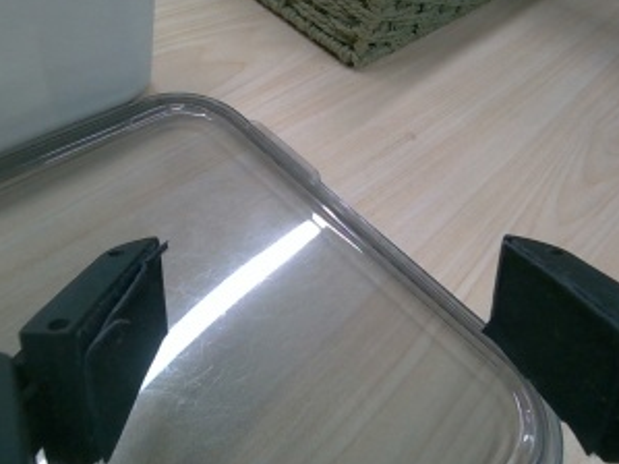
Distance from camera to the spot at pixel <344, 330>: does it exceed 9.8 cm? Yes.
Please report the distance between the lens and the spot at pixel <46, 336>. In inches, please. 2.4 in.
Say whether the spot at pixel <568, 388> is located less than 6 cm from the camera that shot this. No.
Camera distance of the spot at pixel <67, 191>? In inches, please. 6.3 in.
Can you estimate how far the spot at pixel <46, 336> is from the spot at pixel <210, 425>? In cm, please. 8.0 cm.
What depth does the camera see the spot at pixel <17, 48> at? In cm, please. 13.5 cm.
